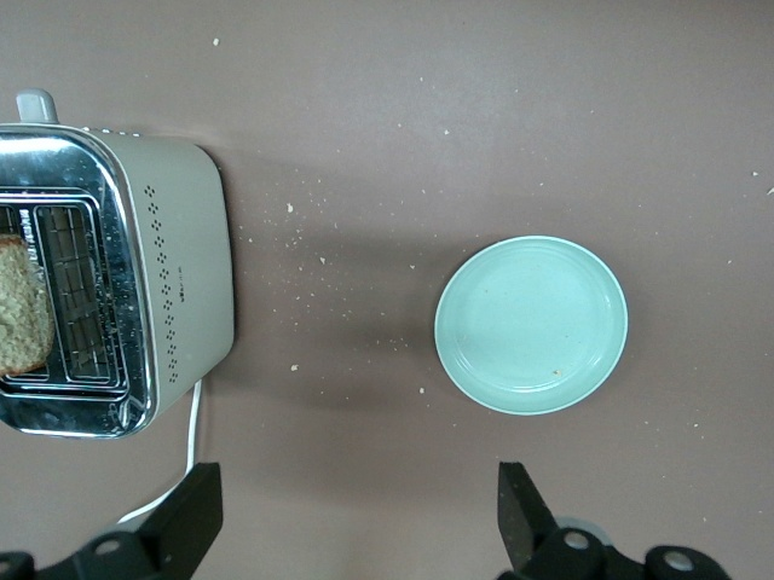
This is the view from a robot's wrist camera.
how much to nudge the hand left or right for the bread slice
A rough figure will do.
left: 27 cm

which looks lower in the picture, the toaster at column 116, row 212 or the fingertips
the fingertips

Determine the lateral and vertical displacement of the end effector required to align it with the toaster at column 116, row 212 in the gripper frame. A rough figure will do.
left: 19 cm, up: 11 cm

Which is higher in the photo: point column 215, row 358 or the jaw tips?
point column 215, row 358

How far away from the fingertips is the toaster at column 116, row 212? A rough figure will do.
28 cm

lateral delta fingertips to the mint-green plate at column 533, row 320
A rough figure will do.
right: 16 cm

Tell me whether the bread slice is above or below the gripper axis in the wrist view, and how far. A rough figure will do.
up: 4 cm

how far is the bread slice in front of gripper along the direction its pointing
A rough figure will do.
20 cm

